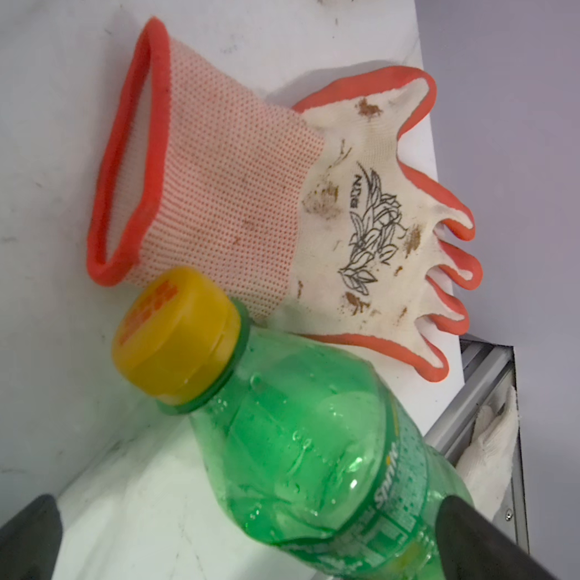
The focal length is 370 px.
Query: Please give the horizontal and the vertical move that line up the jaws with the white knit glove at pixel <334, 208>. I need it in metres. Format: JSON Count right and down as positive.
Result: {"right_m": 0.035, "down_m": -0.053}
Query: Should the arm shift up or down, in the image from its camera, to be aimed at the yellow cap at pixel <176, 331>? Format: JSON
Result: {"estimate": "up"}
Query: How far must you still advance to be level with the white knit glove at pixel <334, 208>? I need it in metres. Format: JSON
Result: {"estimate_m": 0.089}
